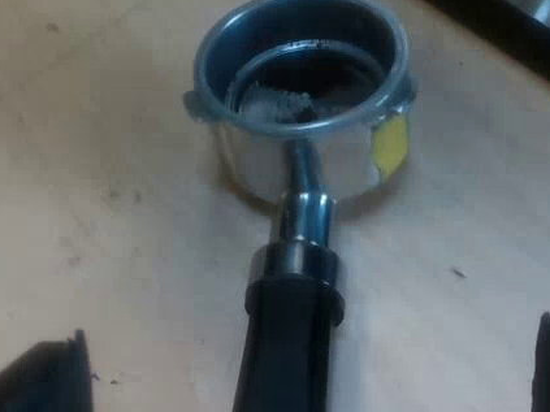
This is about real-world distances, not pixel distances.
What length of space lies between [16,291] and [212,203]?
61mm

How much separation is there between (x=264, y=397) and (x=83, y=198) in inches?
3.76

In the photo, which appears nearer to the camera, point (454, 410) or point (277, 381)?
point (277, 381)

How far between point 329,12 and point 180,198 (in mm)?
72

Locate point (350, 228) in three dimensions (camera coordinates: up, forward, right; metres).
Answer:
(-0.007, 0.239, 0.023)

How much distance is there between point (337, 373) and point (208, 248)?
0.05 m

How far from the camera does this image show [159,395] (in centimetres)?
20.9

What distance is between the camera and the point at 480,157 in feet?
0.84

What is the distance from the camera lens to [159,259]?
0.23 metres

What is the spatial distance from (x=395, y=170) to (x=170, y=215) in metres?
0.07

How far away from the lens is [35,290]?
0.23 m

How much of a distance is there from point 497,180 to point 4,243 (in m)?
0.15

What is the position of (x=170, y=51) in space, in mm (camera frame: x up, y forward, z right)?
(53, 277, -36)

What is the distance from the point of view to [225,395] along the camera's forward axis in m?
0.21

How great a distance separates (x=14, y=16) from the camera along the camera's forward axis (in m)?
0.28

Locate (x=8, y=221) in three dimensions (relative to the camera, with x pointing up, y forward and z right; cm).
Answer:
(-0.5, 23.8, -7.8)

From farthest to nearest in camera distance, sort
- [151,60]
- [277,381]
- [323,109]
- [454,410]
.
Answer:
[151,60] → [323,109] → [454,410] → [277,381]

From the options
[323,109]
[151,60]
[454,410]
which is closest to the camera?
[454,410]

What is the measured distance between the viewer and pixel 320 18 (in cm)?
24.2

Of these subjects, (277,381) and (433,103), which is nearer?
(277,381)

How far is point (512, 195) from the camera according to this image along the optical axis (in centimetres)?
24.7

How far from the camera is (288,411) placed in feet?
0.58

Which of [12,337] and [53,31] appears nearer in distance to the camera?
[12,337]
